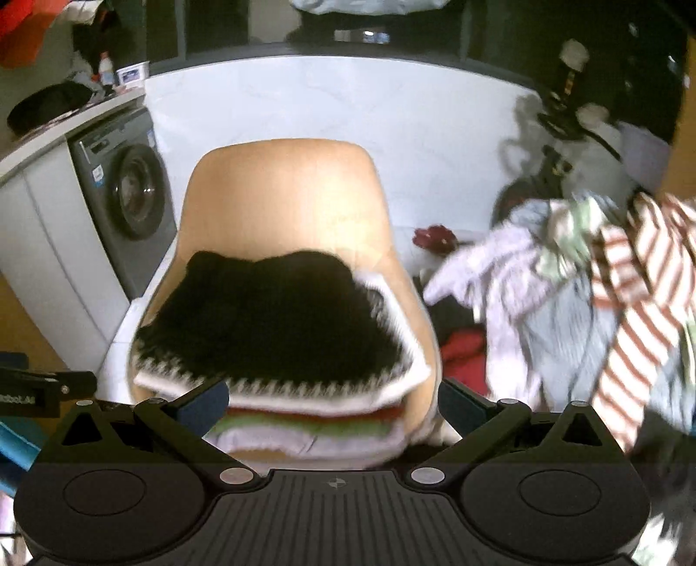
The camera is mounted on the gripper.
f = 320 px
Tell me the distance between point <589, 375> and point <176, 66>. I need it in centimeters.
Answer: 173.8 centimeters
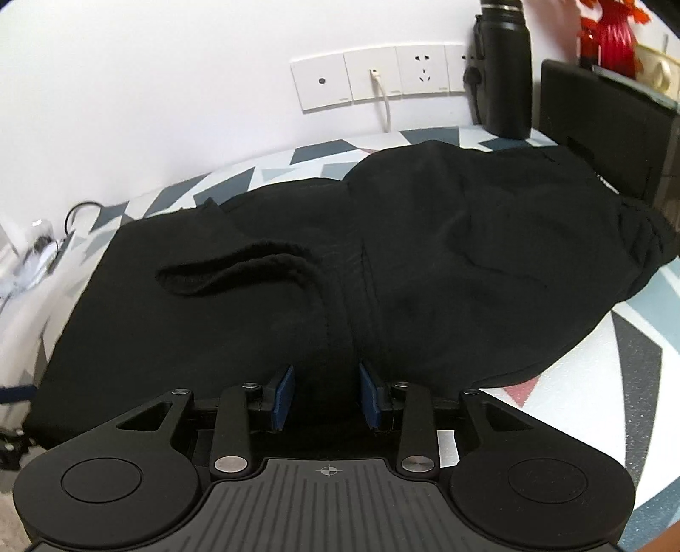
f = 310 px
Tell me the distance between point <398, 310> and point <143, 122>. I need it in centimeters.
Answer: 57.3 centimeters
